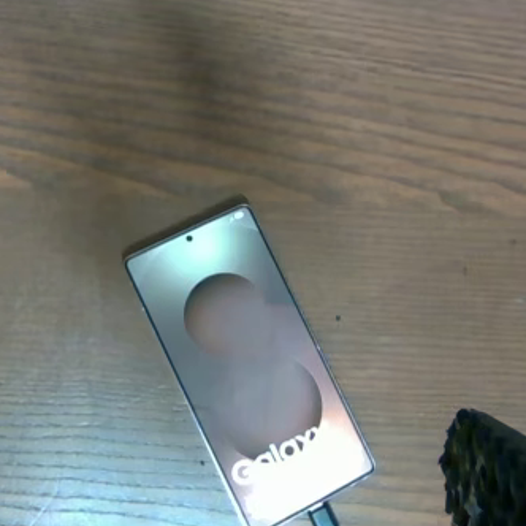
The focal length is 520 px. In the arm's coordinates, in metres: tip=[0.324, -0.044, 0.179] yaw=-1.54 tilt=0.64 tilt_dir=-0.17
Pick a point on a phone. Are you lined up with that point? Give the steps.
Phone: at (274, 419)
Spot straight below the gripper: (161, 377)
Error right in the image ≈ 0.059 m
Error up in the image ≈ -0.021 m
Image right, in the arm's axes = (cos(yaw), sin(yaw)) = (cos(-1.54), sin(-1.54)) = (0.031, -1.000)
Image up, in the arm's axes = (-sin(yaw), cos(yaw)) = (1.000, 0.031)
Move = error right · image right + error up · image up = 0.059 · (0.031, -1.000) + (-0.021) · (1.000, 0.031) = (-0.019, -0.060) m
Target = tip + move = (0.324, -0.044) + (-0.019, -0.060) = (0.305, -0.104) m
Length of the move = √((-0.019)² + (-0.060)²) = 0.063 m
Lined up (within 0.02 m)? 0.063 ≥ 0.02, so no
